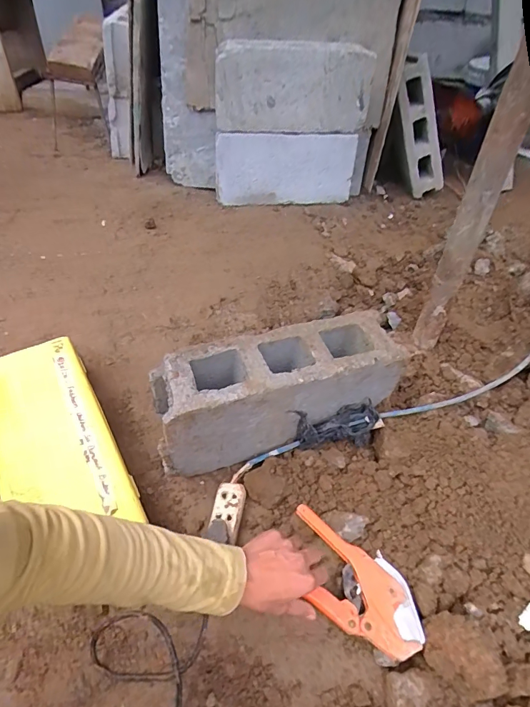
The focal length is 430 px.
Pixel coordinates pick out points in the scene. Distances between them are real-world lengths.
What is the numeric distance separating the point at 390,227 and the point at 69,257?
0.891 meters

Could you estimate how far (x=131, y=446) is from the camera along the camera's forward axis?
0.741 metres

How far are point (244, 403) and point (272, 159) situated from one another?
0.859 metres

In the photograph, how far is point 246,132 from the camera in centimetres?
114.2

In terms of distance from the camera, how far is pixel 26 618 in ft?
1.895

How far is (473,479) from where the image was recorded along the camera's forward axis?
0.631 meters

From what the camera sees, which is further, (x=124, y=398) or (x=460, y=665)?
(x=124, y=398)

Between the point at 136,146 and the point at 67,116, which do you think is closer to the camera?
the point at 136,146

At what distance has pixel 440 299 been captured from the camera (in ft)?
2.489

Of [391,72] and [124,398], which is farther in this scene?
[391,72]

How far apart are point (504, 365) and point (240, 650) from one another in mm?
641

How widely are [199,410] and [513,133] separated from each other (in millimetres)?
559

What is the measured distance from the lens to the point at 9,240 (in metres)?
1.067

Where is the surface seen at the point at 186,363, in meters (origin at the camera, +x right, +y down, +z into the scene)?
(-0.116, 0.014, 0.628)

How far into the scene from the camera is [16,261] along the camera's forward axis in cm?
102.3

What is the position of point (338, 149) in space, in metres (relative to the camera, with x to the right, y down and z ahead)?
(0.210, -0.579, 1.217)

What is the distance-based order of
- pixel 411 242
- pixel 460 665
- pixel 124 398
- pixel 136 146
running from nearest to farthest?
pixel 460 665 < pixel 124 398 < pixel 411 242 < pixel 136 146

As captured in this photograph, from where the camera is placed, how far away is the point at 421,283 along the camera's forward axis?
3.386ft

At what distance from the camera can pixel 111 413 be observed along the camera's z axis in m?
0.787

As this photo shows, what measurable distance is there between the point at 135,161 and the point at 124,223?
394 mm

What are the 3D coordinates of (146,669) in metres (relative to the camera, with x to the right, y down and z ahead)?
(-0.149, 0.397, 0.538)

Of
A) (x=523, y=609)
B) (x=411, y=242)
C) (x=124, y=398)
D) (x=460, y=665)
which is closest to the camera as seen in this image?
(x=460, y=665)

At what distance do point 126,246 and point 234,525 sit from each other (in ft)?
2.500
